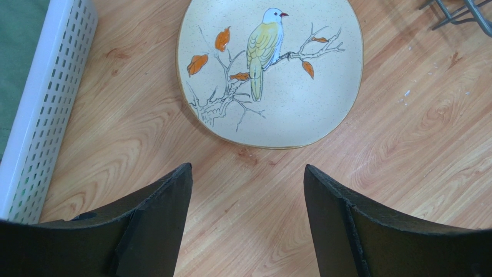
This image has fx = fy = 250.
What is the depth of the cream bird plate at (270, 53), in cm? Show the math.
True size ~ 19.4 cm
Edge pixels: (177, 74), (361, 74)
Size in the image = 361 - 177 = 184 px
Distance = focal length * true size / size in the image = 250 * 19.4 / 184 = 26.4 cm
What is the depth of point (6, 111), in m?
0.203
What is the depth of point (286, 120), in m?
0.278
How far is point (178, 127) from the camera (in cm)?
28.1
